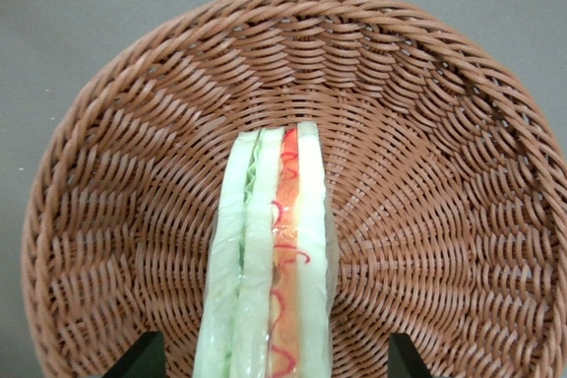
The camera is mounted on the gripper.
From the wrist cam's point of view, where is the reddish-brown wicker basket seen at (453, 193) relative to the gripper's aim, horizontally and vertically, in cm?
right by 10, up by 5
Please estimate how far the reddish-brown wicker basket seen at (453, 193) lies ahead of the gripper tips along its pointing axis. [cm] Leave out the unit.
8
Would you say the sandwich seen at (268, 290) is less than 4.8 cm from the gripper's fingertips? (yes/no)
yes
